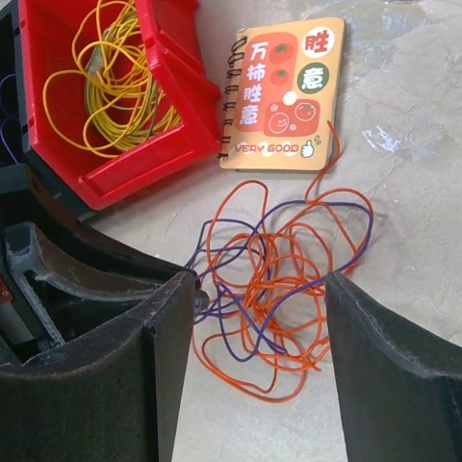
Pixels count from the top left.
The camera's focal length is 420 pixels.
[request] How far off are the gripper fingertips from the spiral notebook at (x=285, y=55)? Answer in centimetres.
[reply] 19.5 cm
